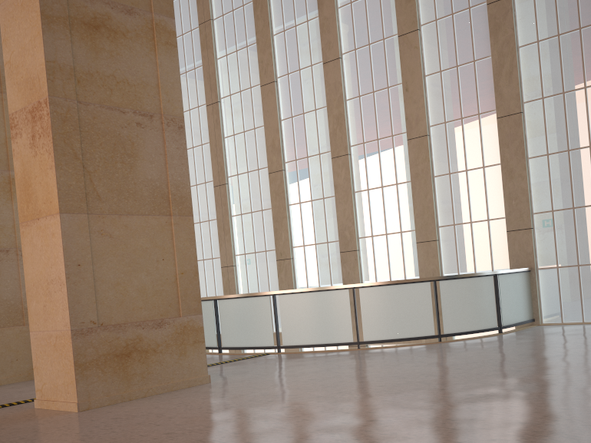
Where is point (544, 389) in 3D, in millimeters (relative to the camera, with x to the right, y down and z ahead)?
(3702, 2487, 9790)

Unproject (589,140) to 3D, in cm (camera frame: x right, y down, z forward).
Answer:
(838, -231, 1941)

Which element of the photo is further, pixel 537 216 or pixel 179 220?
pixel 537 216

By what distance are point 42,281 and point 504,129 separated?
14.4m

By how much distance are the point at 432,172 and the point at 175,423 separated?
15.1 m

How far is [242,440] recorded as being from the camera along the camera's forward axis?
833 cm

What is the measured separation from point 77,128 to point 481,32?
1400 cm

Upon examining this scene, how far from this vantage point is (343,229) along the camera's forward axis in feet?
82.4

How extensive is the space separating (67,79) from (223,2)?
1825 centimetres

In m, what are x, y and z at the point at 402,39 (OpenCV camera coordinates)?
(3.62, -6.09, 23.55)

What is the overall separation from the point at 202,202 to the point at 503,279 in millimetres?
15534

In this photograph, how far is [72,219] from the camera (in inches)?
486

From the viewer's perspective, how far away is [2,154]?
1850cm

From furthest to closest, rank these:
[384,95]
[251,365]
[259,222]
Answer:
1. [259,222]
2. [384,95]
3. [251,365]

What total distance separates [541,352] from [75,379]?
927 centimetres

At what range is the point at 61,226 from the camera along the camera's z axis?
12.2 metres

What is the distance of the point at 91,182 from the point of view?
12779mm

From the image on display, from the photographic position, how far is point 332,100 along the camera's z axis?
25526mm

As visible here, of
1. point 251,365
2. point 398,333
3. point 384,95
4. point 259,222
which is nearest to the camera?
point 251,365

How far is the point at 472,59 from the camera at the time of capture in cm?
2196

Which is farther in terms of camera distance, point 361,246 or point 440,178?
point 361,246

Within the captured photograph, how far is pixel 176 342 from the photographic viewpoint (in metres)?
13.6

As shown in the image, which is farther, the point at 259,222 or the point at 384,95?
the point at 259,222
